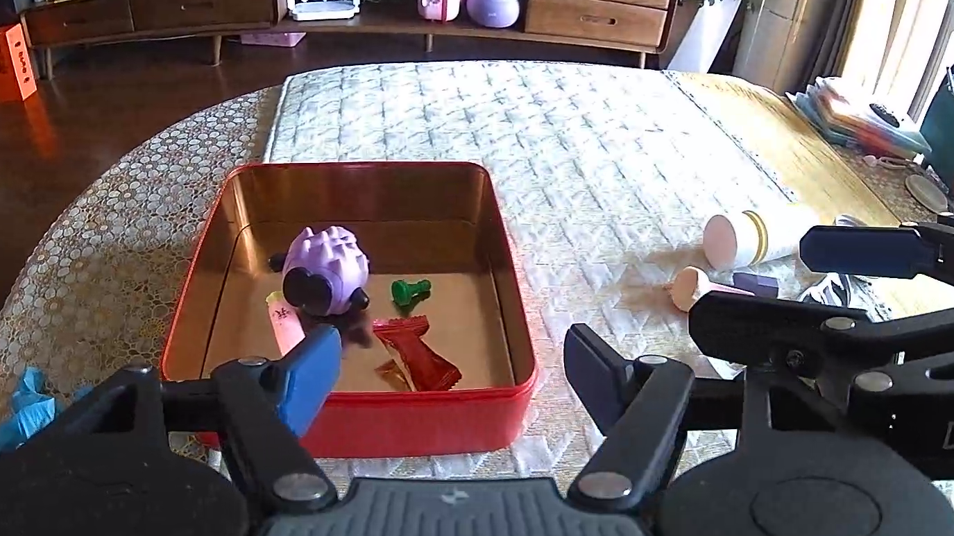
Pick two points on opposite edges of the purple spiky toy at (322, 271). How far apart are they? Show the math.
Actual span ≈ 5.0 cm
Endpoints: (284, 271), (368, 271)
Span in pixels = 368 − 284 = 84 px
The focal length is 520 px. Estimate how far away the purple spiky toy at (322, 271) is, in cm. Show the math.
Depth = focal length × actual span / span in pixels = 520 × 5.0 / 84 = 31.0 cm
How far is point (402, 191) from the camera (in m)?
0.369
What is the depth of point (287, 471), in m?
0.061
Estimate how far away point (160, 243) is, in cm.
36.8
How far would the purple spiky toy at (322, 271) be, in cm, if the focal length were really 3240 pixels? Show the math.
Depth = focal length × actual span / span in pixels = 3240 × 5.0 / 84 = 192.9 cm
